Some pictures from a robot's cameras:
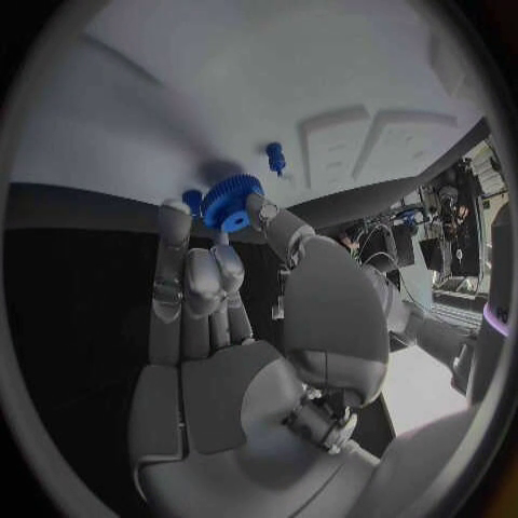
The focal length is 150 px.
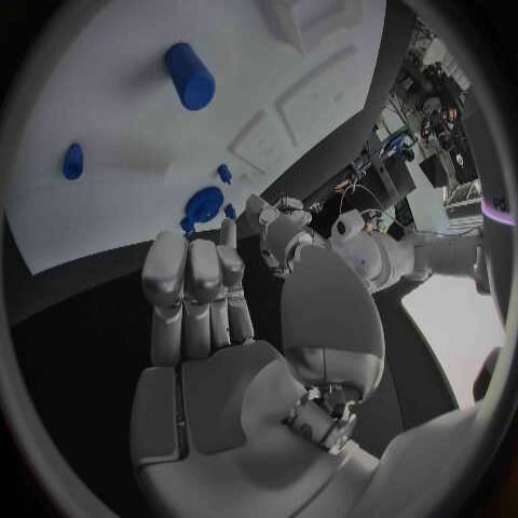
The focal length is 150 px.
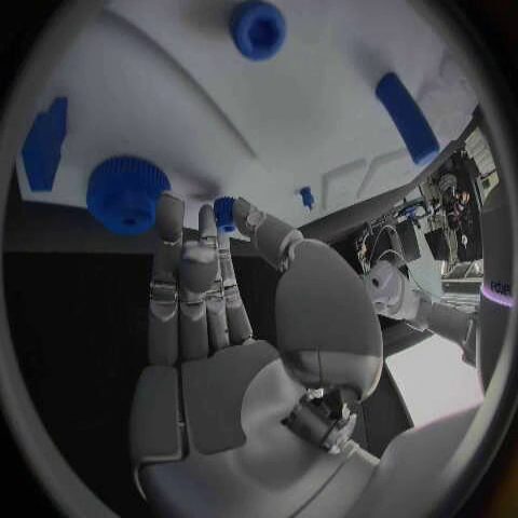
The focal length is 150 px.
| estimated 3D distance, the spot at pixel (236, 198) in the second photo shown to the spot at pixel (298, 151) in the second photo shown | 13.8 cm. |
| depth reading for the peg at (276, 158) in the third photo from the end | 10.3 cm. |
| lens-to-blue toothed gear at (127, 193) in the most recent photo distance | 6.3 cm. |
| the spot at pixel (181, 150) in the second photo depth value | 11.2 cm. |
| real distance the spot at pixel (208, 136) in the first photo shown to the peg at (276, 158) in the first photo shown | 5.4 cm. |
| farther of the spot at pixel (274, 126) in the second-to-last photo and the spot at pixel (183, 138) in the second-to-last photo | The spot at pixel (274, 126) in the second-to-last photo. |
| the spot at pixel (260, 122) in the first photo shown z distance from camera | 8.2 cm. |
